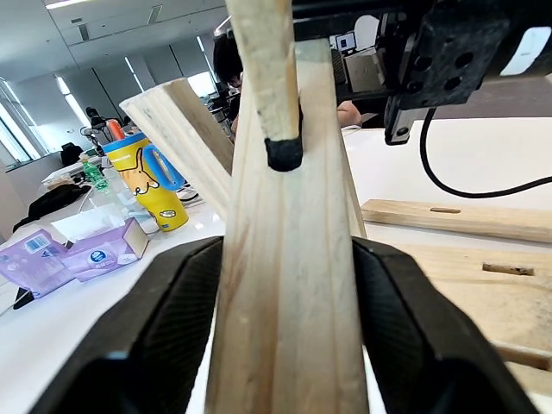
Less than 18 inches between the lens and the loose slotted bar at pixel <457, 220>? Write 1 for yes and 0 for no. 1
what is distance of pixel <316, 75> to the camera
Answer in inches. 4.4 inches
From where this photo was taken, how far away is pixel <352, 262>? Answer in inches. 3.0 inches
When you look at this picture and think about how far things are from the camera, which would you say is nearer, pixel <478, 244> or pixel <524, 56>? pixel <524, 56>
Estimate the distance that separates pixel <339, 25> and the loose slotted bar at pixel <457, 220>. Answer in inches. 10.4 inches
